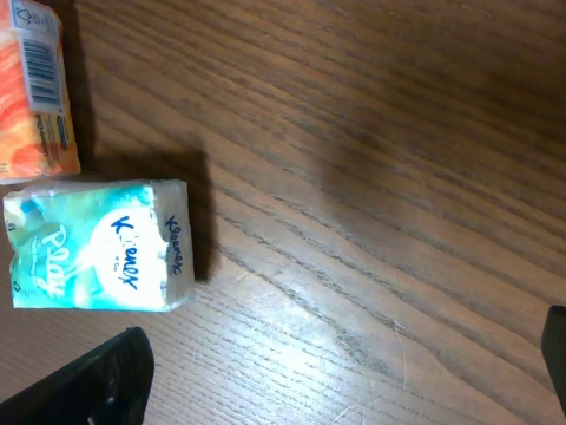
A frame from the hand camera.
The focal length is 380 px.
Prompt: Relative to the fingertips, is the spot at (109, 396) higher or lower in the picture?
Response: Lower.

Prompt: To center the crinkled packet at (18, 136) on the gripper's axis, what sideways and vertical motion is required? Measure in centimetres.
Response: Left 13.0 centimetres, up 3.5 centimetres.

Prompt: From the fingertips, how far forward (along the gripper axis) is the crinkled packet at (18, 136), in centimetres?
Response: ~8.0 centimetres.

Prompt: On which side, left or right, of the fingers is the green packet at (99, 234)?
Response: Left.

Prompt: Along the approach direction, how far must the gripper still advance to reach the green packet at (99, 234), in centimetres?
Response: ~5.7 centimetres.

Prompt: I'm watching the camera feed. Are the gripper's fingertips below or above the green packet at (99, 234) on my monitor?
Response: Below.

